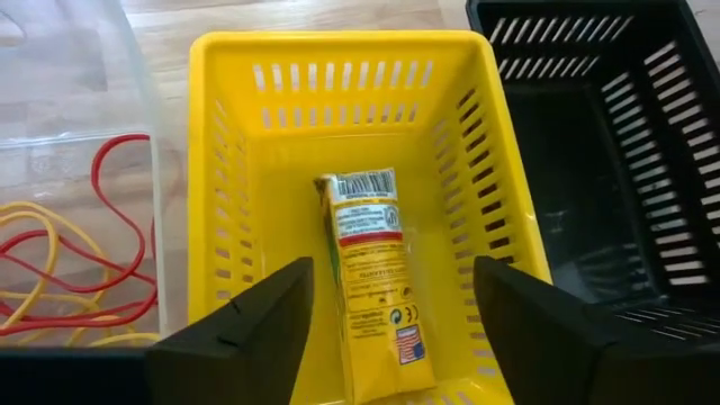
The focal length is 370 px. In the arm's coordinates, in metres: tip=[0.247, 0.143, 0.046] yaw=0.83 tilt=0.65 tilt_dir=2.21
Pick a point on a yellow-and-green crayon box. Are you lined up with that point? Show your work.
Yellow-and-green crayon box: at (369, 281)
Where the gripper would land if it went straight down: (374, 280)
Gap right in the image: about -0.002 m
Gap up in the image: about -0.001 m
Image right, in the arm's axes = (cos(yaw), sin(yaw)) = (cos(0.83), sin(0.83)) = (0.675, 0.738)
Image up, in the arm's axes = (-sin(yaw), cos(yaw)) = (-0.738, 0.675)
Move = gap right * image right + gap up * image up = -0.002 * (0.675, 0.738) + (-0.001) * (-0.738, 0.675) = (-0.001, -0.002) m
New position = tip + move = (0.247, 0.143) + (-0.001, -0.002) = (0.246, 0.141) m
Length of the move = sqrt((-0.001)^2 + (-0.002)^2) = 0.002 m
Lined up (within 0.02 m)? 0.002 < 0.02, so yes
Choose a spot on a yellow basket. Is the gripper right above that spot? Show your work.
Yellow basket: at (338, 45)
Where the gripper would land if it went straight down: (374, 280)
Gap right in the image: about -0.019 m
Gap up in the image: about 0.082 m
Image right, in the arm's axes = (cos(yaw), sin(yaw)) = (cos(0.83), sin(0.83)) = (0.675, 0.738)
Image up, in the arm's axes = (-sin(yaw), cos(yaw)) = (-0.738, 0.675)
Move = gap right * image right + gap up * image up = -0.019 * (0.675, 0.738) + 0.082 * (-0.738, 0.675) = (-0.073, 0.041) m
New position = tip + move = (0.247, 0.143) + (-0.073, 0.041) = (0.174, 0.184) m
Length of the move = sqrt((-0.073)^2 + 0.041^2) = 0.084 m
Lined up (within 0.02 m)? 0.084 >= 0.02, so no
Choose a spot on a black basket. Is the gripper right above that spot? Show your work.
Black basket: at (609, 146)
Where the gripper would land if it went straight down: (374, 280)
Gap right in the image: about 0.136 m
Gap up in the image: about 0.077 m
Image right, in the arm's axes = (cos(yaw), sin(yaw)) = (cos(0.83), sin(0.83)) = (0.675, 0.738)
Image up, in the arm's axes = (-sin(yaw), cos(yaw)) = (-0.738, 0.675)
Move = gap right * image right + gap up * image up = 0.136 * (0.675, 0.738) + 0.077 * (-0.738, 0.675) = (0.035, 0.152) m
New position = tip + move = (0.247, 0.143) + (0.035, 0.152) = (0.282, 0.295) m
Length of the move = sqrt(0.035^2 + 0.152^2) = 0.156 m
Lined up (within 0.02 m)? 0.156 >= 0.02, so no
